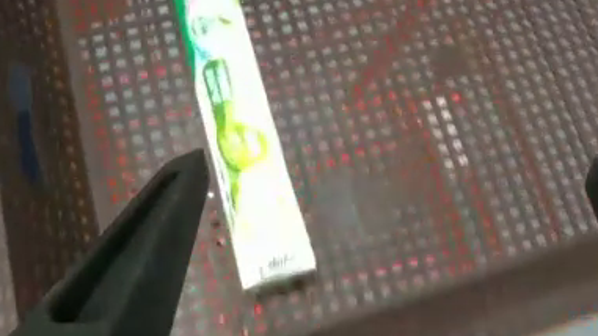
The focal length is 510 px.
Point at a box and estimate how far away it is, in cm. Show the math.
Pixel: (275, 256)
Opposite edges: (199, 108), (265, 91)
Size in pixels = sqrt((265 - 199)^2 + (108 - 91)^2) = 68 px
Physical size ≈ 3.9 cm
Distance from the camera = focal length * physical size / size in pixels = 510 * 3.9 / 68 = 29.2 cm
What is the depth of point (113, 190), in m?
0.309
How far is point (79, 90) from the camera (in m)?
0.323
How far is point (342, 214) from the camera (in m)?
0.328
